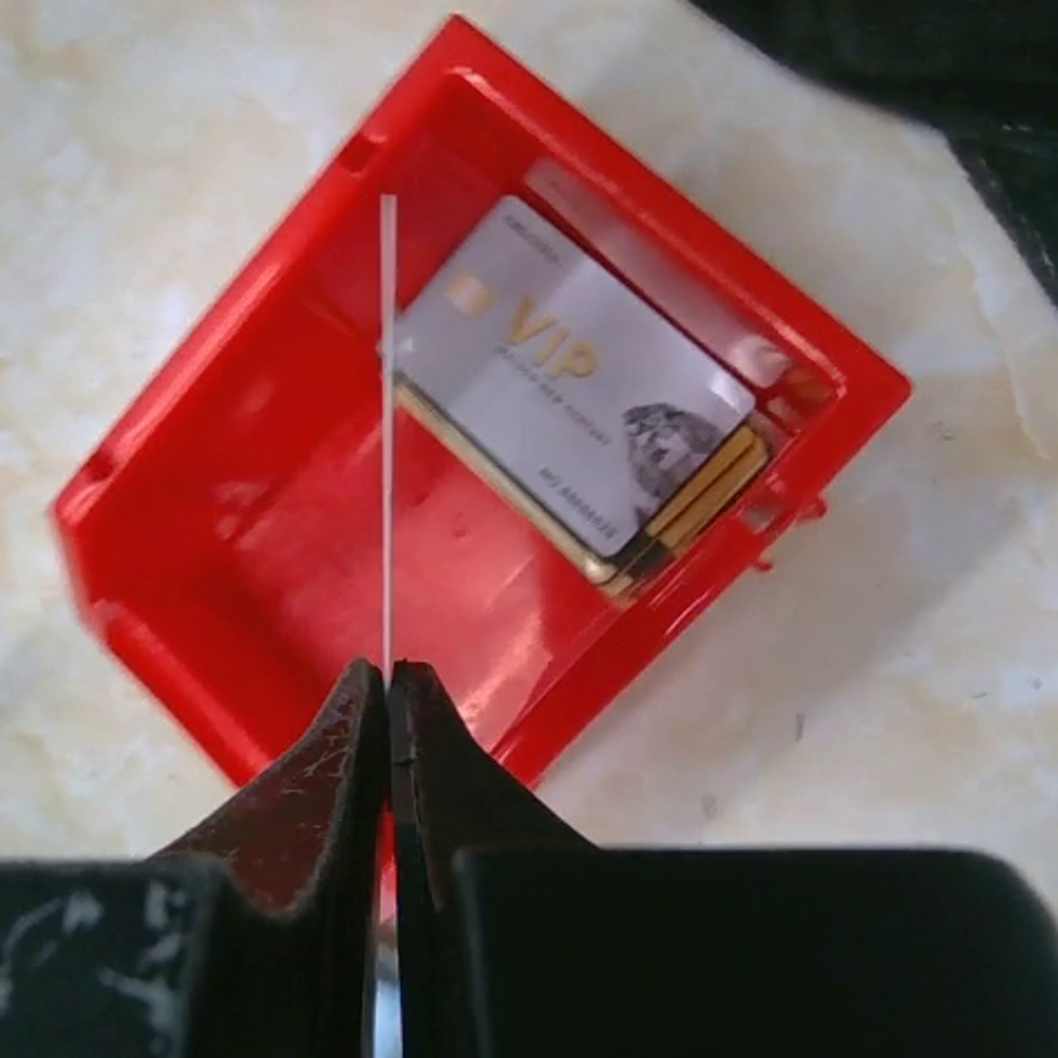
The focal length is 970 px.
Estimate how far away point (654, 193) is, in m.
0.186
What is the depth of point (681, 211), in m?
0.185
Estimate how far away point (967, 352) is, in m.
0.240
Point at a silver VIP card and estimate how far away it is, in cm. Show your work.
Pixel: (549, 363)
Opposite edges: (444, 266), (682, 483)
Size in the image = √((682 − 444)² + (483 − 266)²) = 322 px
Real size ≈ 8.4 cm
Distance = focal length × real size ÷ size in the image = 970 × 8.4 ÷ 322 = 25.3 cm
